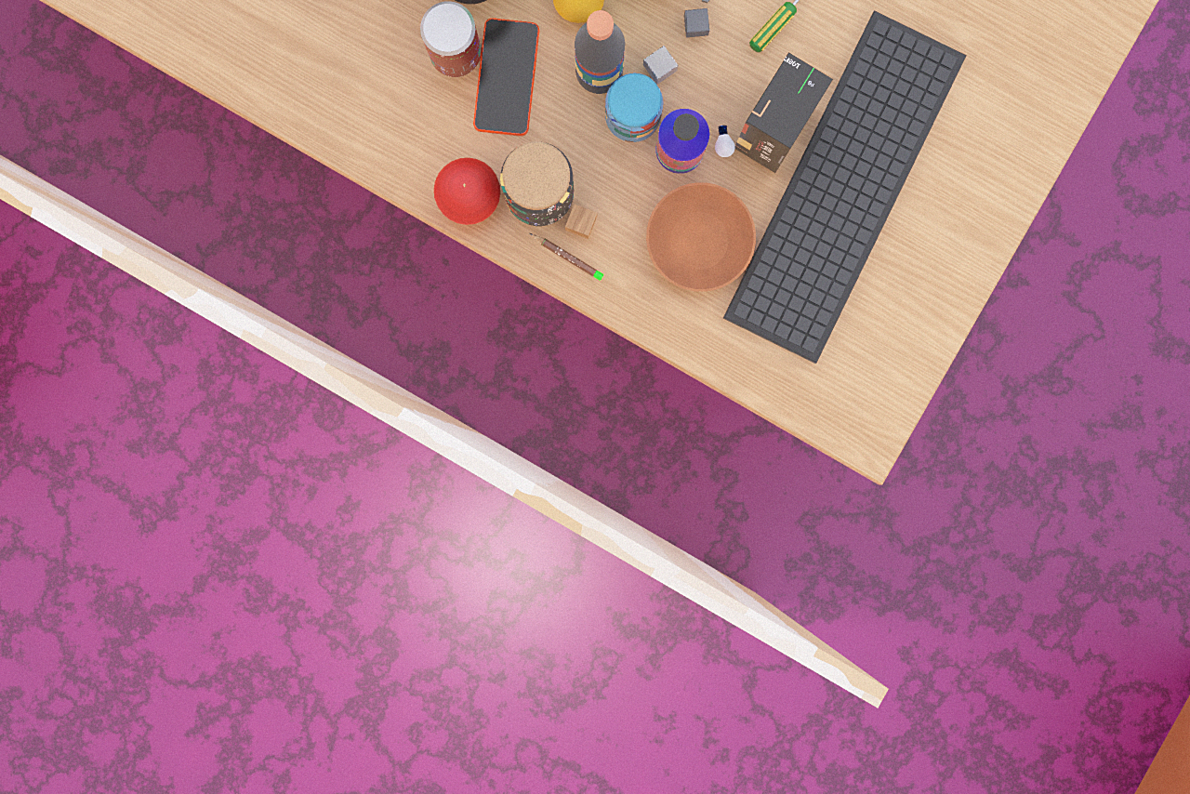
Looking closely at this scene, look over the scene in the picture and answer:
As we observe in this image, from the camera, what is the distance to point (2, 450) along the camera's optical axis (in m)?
2.90

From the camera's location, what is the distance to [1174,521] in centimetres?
289.9

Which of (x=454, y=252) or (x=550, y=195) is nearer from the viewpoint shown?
(x=550, y=195)

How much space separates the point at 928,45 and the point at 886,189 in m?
0.19

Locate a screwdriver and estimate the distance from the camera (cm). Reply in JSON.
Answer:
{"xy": [773, 26], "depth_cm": 219.4}

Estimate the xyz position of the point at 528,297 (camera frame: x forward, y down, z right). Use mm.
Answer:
(2913, -167, -111)

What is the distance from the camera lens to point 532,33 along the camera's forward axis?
7.234ft

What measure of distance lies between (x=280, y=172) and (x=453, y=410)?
493 millimetres

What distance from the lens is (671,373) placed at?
114.48 inches

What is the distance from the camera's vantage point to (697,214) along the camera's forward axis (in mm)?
2199

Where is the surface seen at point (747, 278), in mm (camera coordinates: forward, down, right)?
(2186, -148, 190)

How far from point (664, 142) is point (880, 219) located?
0.992ft

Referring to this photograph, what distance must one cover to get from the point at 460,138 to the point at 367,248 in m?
0.74

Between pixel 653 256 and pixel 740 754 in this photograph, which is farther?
pixel 740 754

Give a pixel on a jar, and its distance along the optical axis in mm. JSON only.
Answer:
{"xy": [633, 107], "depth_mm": 2113}

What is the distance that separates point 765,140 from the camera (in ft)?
6.80

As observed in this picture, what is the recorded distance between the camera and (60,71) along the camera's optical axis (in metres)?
2.93

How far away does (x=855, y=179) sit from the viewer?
218.9 cm
